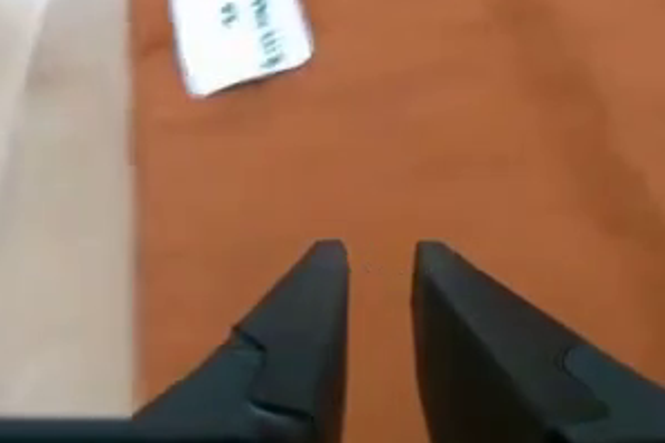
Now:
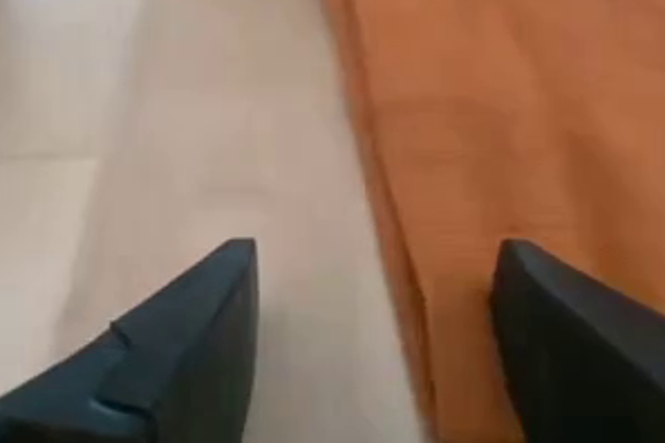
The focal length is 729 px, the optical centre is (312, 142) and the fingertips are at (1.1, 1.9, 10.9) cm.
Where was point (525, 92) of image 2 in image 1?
[271, 229]
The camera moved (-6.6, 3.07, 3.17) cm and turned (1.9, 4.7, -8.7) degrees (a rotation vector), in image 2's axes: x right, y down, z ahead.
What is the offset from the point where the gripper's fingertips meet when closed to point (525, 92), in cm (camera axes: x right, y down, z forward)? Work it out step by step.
In image 1: (271, 229)
Lens distortion: small
Corrected for the turn = (271, 229) rotated by (-1.9, -4.7, 8.7) degrees = (196, 243)
Disparity in x = 196 - 525 = -329 px
Pixels from centre = 196 - 312 = -116 px
Depth = (focal length · move right - pixels from centre · move ahead) / disparity = (729 · (-6.6) - (-116) · 3.17) / (-329) = (-4811.4 - (-367.72)) / (-329) = -4443.68 / (-329) = 13.5 cm
Right of the camera = (x - centre x) · depth / focal length = (525 - 312) · 13.5 / 729 = 3.9 cm
Down from the camera = (y - centre y) · depth / focal length = (92 - 142) · 13.5 / 729 = -0.9 cm
Offset = (right, down, depth) - fingertips = (3.9, -0.9, 13.5) - (1.1, 1.9, 10.9) = (2.8, -2.8, 2.6) cm
If I closed now, would that point be between the fingertips? no
